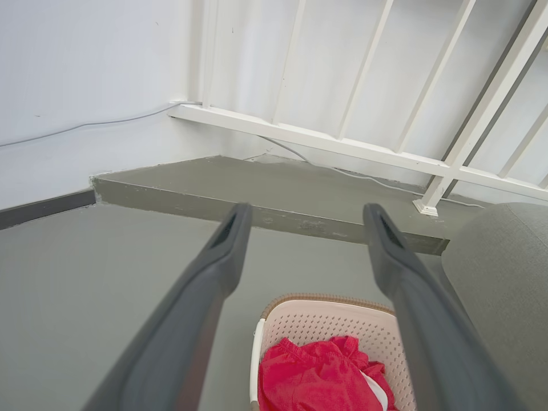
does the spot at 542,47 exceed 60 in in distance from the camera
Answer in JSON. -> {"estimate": false}
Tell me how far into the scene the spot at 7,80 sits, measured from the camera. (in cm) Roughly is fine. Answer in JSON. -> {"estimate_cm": 50}
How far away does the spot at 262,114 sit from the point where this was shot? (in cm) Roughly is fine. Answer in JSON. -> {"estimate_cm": 94}
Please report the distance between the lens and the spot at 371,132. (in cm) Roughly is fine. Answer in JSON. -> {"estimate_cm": 99}
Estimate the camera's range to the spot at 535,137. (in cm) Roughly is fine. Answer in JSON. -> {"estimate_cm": 75}
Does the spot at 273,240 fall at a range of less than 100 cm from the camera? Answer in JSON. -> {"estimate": true}
